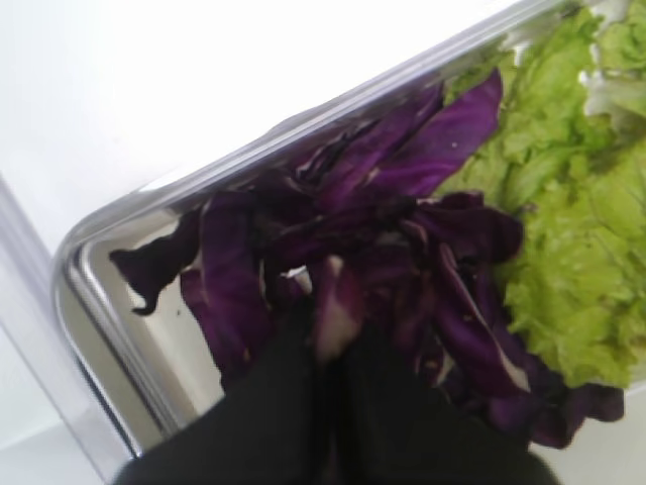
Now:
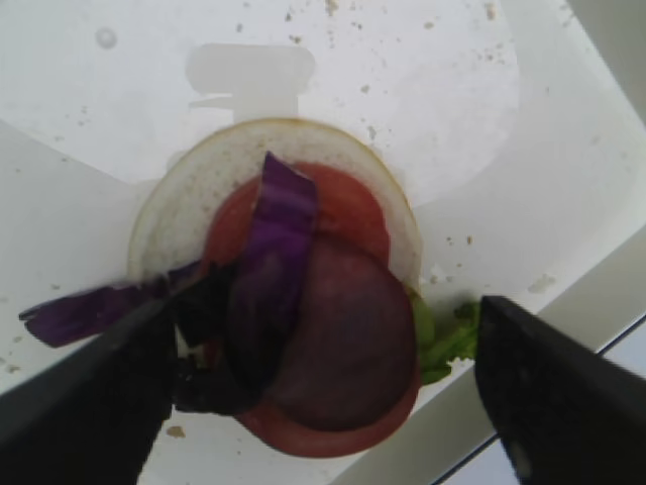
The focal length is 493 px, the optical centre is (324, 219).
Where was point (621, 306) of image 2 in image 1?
out of view
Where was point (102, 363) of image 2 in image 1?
on the gripper
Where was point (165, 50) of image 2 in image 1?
out of view
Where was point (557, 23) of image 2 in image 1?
out of view
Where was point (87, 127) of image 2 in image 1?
out of view
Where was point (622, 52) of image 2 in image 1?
out of view
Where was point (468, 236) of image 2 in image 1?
out of view
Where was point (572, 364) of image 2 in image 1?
on the gripper
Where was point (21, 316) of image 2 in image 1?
out of view
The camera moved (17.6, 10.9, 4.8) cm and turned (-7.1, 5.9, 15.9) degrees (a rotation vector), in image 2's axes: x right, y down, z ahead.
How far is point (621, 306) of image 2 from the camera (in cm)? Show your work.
Match in image 1: out of view, so can't triangulate
Estimated depth ≈ 17.6 cm
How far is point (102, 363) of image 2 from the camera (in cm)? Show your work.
Match in image 1: it moves with the camera, so can't triangulate
Estimated depth ≈ 8.7 cm
